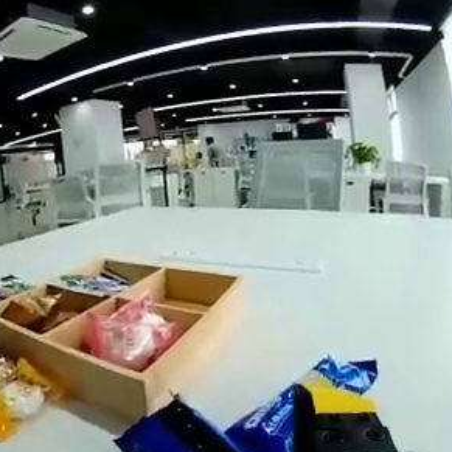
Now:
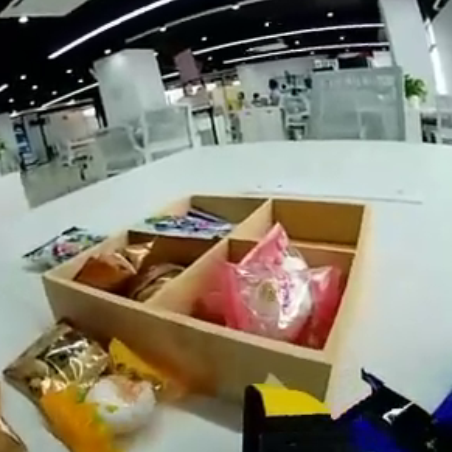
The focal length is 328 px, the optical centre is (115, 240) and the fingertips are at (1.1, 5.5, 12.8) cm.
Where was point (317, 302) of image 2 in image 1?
[160, 345]
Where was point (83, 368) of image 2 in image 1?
[0, 377]
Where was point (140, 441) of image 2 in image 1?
[29, 424]
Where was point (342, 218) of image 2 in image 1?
[215, 286]
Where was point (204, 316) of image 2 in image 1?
[81, 347]
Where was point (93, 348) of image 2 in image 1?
[8, 364]
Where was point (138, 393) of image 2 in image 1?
[31, 392]
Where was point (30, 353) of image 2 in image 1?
out of view
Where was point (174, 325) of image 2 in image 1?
[60, 352]
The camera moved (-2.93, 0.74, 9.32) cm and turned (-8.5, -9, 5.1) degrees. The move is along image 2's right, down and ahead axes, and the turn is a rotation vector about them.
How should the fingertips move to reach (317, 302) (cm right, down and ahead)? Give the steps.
Same point in image 1: (160, 345)
Lens distortion: too large to triangulate
Depth ≈ 14.3 cm
Right of the camera ≈ 10.4 cm
Down from the camera ≈ 3.2 cm
From the fingertips = (right, down, depth) − fingertips = (10.4, 3.2, 14.3) − (1.1, 5.5, 12.8) = (9.3, -2.3, 1.5) cm
Between the fingers? no
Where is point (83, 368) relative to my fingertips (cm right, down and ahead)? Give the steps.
Same point in image 1: (0, 377)
Lens distortion: too large to triangulate
Depth ≈ 17.9 cm
Right of the camera ≈ -1.9 cm
Down from the camera ≈ 7.4 cm
From the fingertips = (right, down, depth) − fingertips = (-1.9, 7.4, 17.9) − (1.1, 5.5, 12.8) = (-3.0, 1.9, 5.1) cm
Between the fingers? no
